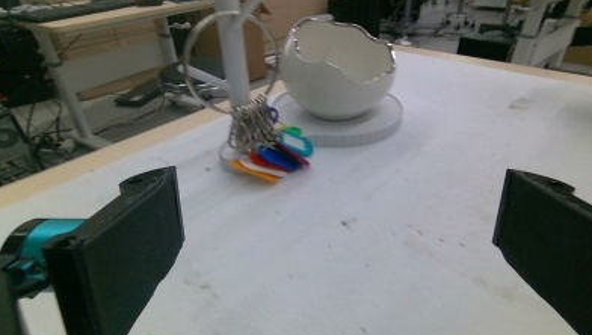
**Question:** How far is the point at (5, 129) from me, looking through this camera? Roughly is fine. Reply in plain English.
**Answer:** As far as I can tell, the point at (5, 129) is 128 cm from the camera.

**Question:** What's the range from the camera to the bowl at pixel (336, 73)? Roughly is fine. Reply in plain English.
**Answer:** The range from the camera to the bowl at pixel (336, 73) is 33 cm.

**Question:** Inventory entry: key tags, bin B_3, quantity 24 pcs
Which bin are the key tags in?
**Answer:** The key tags are in bin B_3.

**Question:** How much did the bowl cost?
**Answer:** I can't tell the bowl's price from the photo.

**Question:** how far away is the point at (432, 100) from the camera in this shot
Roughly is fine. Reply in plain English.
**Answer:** The point at (432, 100) is at a depth of 47 cm.

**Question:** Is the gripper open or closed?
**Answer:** Open

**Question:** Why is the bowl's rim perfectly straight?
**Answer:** It isn't; the rim is wavy.

